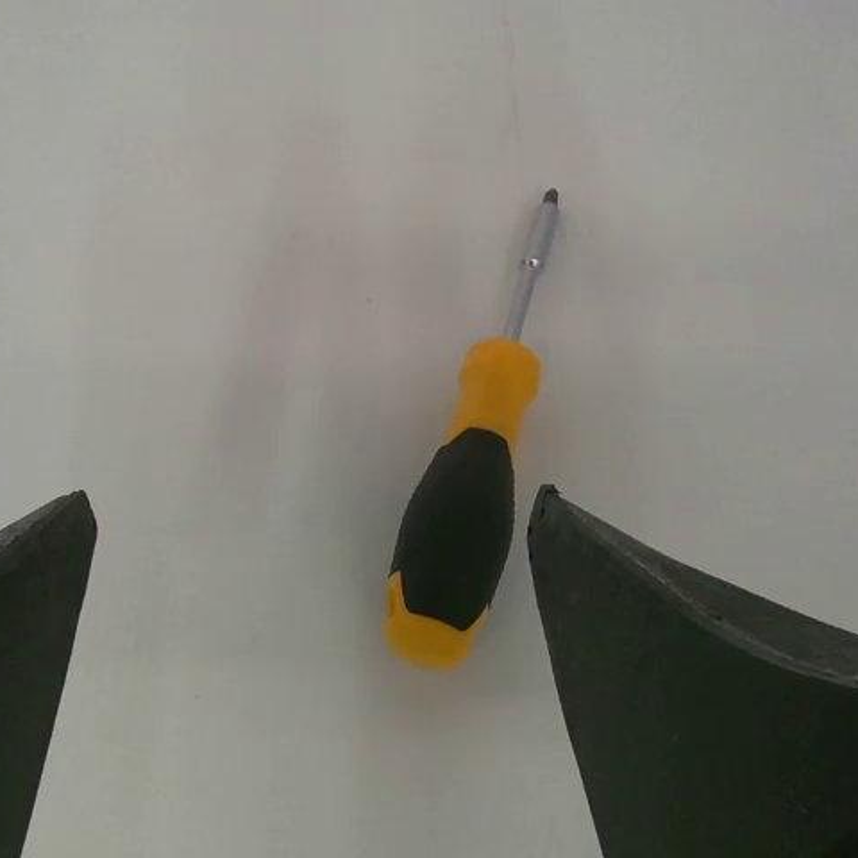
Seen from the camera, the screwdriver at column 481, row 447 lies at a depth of 229 millimeters.
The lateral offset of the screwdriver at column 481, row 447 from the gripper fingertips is 51 millimeters right.
